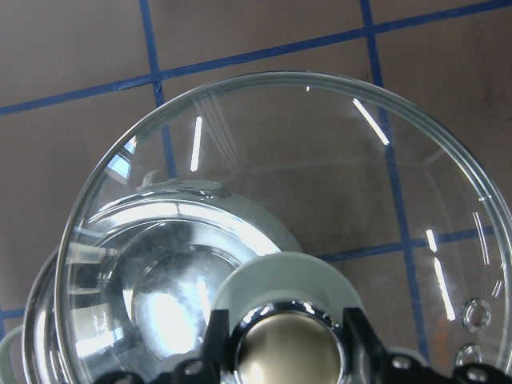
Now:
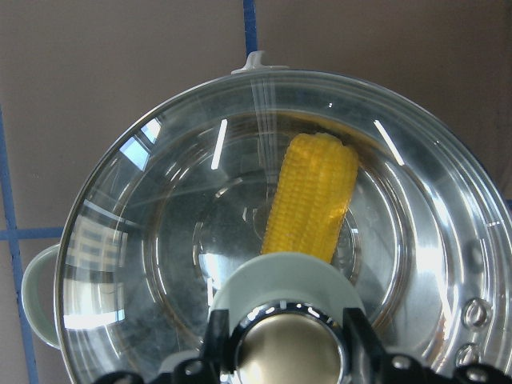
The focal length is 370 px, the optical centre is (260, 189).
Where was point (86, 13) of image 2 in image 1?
[43, 140]
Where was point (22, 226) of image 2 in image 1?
[6, 308]
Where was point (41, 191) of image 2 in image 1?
[19, 279]
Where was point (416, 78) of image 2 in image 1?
[294, 161]
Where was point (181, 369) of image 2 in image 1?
on the gripper
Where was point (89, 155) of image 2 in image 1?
[54, 247]
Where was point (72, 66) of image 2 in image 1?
[36, 180]
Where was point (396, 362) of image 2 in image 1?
on the gripper
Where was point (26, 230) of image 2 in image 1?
[10, 312]
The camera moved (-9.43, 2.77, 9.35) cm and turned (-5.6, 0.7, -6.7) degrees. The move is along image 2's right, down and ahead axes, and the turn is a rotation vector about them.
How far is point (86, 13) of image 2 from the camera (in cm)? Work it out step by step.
Match in image 1: (43, 140)
Lens distortion: small
Without the rotation = (43, 140) rotated by (5.6, -0.7, 6.7) degrees = (42, 76)
Disparity in y = 76 - 13 = 63 px
Pixels from centre = 76 - 189 = -113 px
Depth = (focal length · move down - pixels from centre · move ahead) / disparity = (370 · 2.77 - (-113) · 9.35) / 63 = (1024.9 - (-1056.55)) / 63 = 2081.45 / 63 = 33.0 cm
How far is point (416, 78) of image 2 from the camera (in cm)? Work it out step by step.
Match in image 1: (294, 161)
Lens distortion: small
Without the rotation = (294, 161) rotated by (5.6, -0.7, 6.7) degrees = (295, 128)
Disparity in x = 295 - 416 = -121 px
Pixels from centre = 295 - 260 = 35 px
Depth = (focal length · move right - pixels from centre · move ahead) / disparity = (370 · (-9.43) - 35 · 9.35) / (-121) = (-3489.1 - 327.25) / (-121) = -3816.35 / (-121) = 31.5 cm
